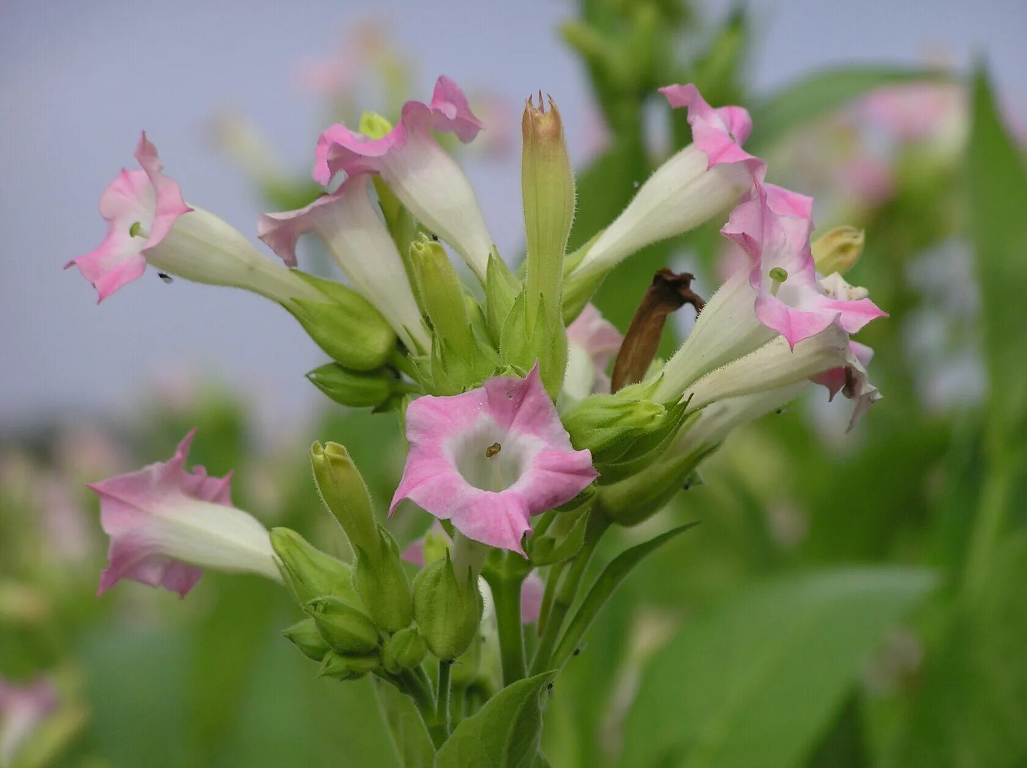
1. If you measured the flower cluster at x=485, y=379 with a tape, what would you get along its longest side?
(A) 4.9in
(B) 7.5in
A
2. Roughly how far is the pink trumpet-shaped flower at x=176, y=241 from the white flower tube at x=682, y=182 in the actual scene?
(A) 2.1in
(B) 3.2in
B
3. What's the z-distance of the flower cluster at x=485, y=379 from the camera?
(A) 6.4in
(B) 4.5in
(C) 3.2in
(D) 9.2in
D
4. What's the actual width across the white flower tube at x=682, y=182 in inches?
0.5in.
